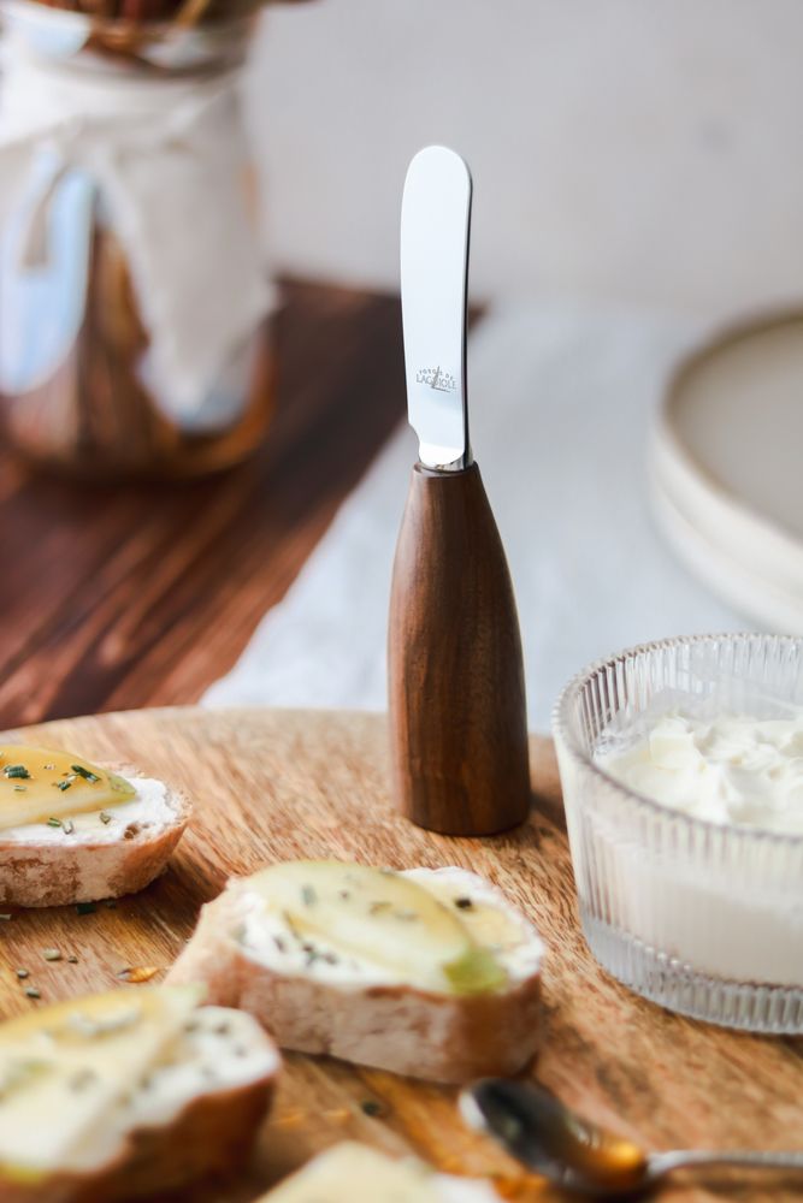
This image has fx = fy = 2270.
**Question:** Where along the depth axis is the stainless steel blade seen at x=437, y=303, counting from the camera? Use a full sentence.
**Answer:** The stainless steel blade seen at x=437, y=303 sits 16.6 in from the camera.

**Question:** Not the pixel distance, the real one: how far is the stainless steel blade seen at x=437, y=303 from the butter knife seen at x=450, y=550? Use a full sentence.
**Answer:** distance from the stainless steel blade seen at x=437, y=303 to the butter knife seen at x=450, y=550 is roughly 2.1 in

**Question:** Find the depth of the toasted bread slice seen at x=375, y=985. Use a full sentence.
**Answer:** The estimated depth of the toasted bread slice seen at x=375, y=985 from the camera is 15.4 in.

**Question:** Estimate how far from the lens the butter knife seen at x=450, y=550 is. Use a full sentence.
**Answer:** The butter knife seen at x=450, y=550 appears at a camera distance of 17.6 in.

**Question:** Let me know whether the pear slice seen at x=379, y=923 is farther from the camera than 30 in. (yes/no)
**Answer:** No

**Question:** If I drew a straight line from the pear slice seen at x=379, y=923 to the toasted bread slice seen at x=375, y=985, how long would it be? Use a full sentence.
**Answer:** Between the pear slice seen at x=379, y=923 and the toasted bread slice seen at x=375, y=985, the distance is 0.5 in.

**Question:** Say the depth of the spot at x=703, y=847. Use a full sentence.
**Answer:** The distance from the camera to the spot at x=703, y=847 is 15.6 in.

